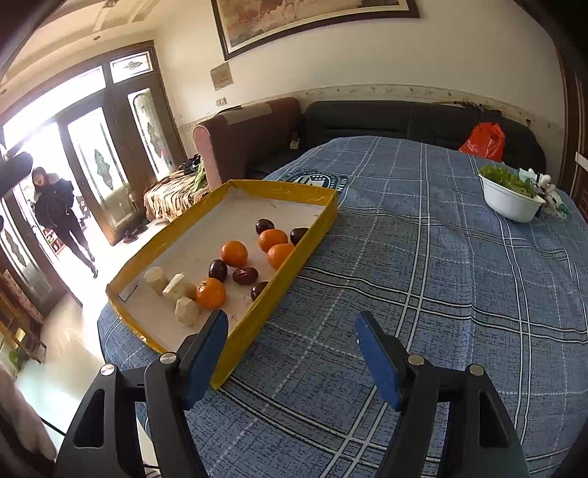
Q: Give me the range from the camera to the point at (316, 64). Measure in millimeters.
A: 1352 mm
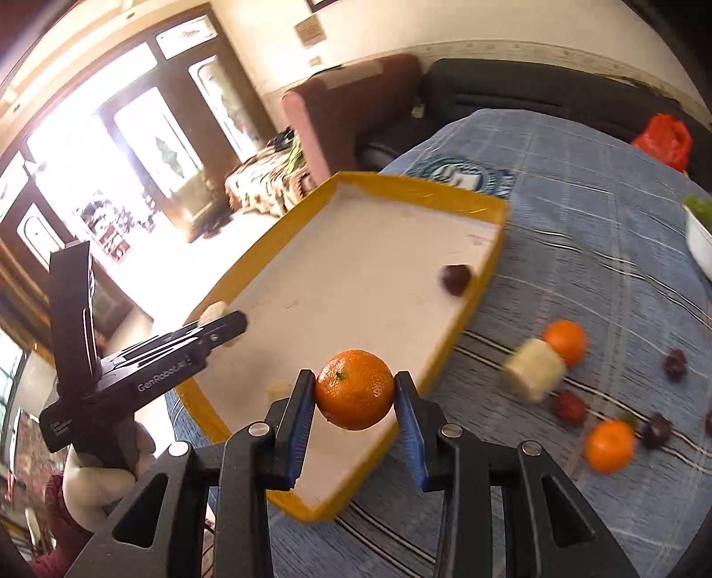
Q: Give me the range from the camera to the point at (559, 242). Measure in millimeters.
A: 218 mm
